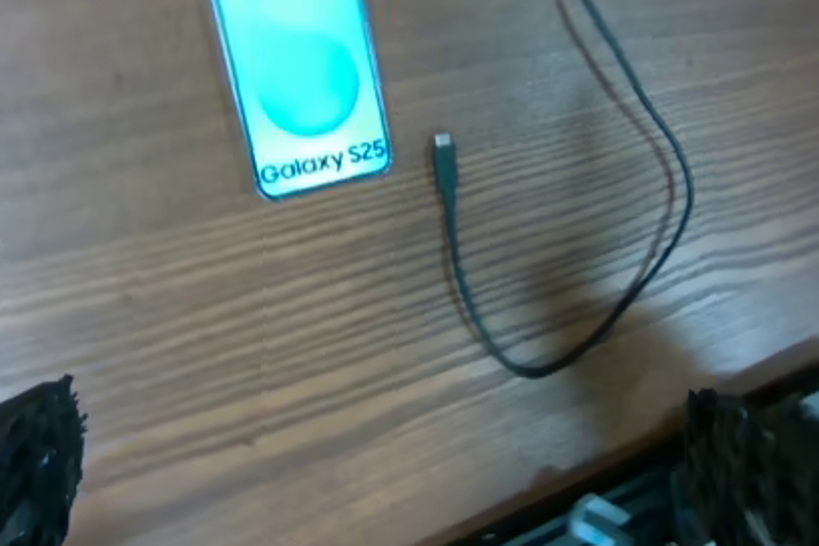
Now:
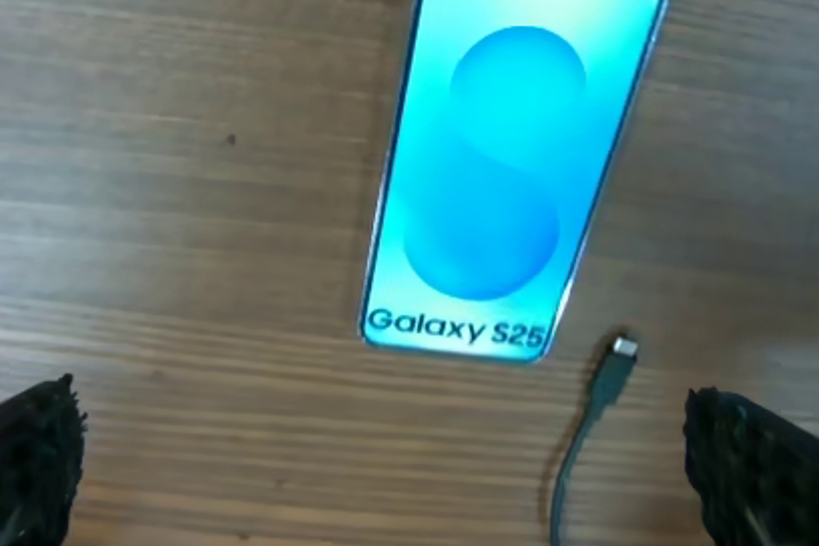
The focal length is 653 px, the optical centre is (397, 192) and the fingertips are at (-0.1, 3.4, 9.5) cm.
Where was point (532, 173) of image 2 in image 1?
[320, 30]
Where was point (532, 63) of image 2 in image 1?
out of view
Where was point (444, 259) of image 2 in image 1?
[293, 110]
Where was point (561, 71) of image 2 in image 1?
out of view
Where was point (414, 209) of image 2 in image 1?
[259, 82]
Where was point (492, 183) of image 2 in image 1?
[299, 46]
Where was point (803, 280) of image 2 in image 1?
[524, 55]
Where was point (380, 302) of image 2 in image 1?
[264, 160]
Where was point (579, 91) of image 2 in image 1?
out of view
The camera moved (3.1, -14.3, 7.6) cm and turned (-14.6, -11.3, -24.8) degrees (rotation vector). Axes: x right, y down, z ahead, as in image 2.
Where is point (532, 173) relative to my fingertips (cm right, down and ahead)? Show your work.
Same point in image 1: (320, 30)
Lens distortion: small
Without the rotation = (320, 30) rotated by (14.6, 11.3, 24.8) degrees = (567, -151)
Shift in y = -151 - 173 = -324 px
Pixels from centre = -151 - 192 = -343 px
Depth = (focal length * move down - pixels from centre * move ahead) / shift = (653 * (-14.3) - (-343) * 7.6) / (-324) = (-9337.9 - (-2606.8)) / (-324) = -6731.1 / (-324) = 20.8 cm
Right of the camera = (x - centre x) * depth / focal length = (532 - 397) * 20.8 / 653 = 4.3 cm
Down from the camera = (y - centre y) * depth / focal length = (173 - 192) * 20.8 / 653 = -0.6 cm
Offset = (right, down, depth) - fingertips = (4.3, -0.6, 20.8) - (-0.1, 3.4, 9.5) = (4.4, -4.0, 11.3) cm
Between the fingers? no
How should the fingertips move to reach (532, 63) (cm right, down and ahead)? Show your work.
Same point in image 1: out of view, so can't triangulate
Depth by eye ≈ 19.0 cm
Right of the camera = (x - centre x) * depth / focal length = (532 - 397) * 19.0 / 653 = 3.9 cm
Down from the camera = (y - centre y) * depth / focal length = (63 - 192) * 19.0 / 653 = -3.8 cm
Offset = (right, down, depth) - fingertips = (3.9, -3.8, 19.0) - (-0.1, 3.4, 9.5) = (4.0, -7.2, 9.5) cm
Between the fingers? no
